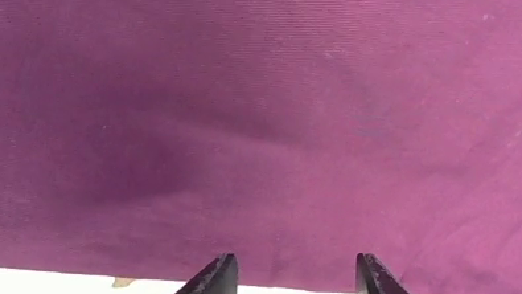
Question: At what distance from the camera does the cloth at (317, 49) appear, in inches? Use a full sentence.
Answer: The distance from the camera to the cloth at (317, 49) is 6.1 inches.

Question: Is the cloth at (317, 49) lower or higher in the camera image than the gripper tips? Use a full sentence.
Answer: The cloth at (317, 49) is higher in the camera image.

